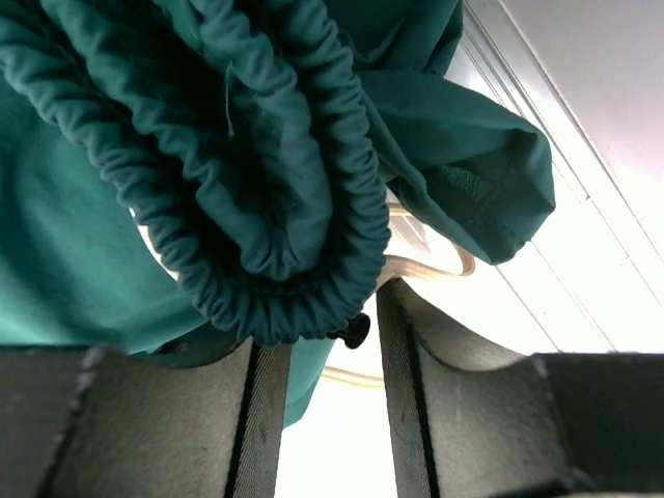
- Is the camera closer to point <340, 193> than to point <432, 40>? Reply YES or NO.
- YES.
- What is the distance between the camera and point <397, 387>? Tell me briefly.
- Somewhere near 100 mm.
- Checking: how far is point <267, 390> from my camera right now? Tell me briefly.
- It's roughly 95 mm from the lens.
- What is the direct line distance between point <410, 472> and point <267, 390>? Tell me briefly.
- Roughly 36 mm.
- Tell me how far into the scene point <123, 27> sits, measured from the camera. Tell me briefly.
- Its depth is about 89 mm.
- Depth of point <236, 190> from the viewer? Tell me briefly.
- The camera is 96 mm from point <236, 190>.
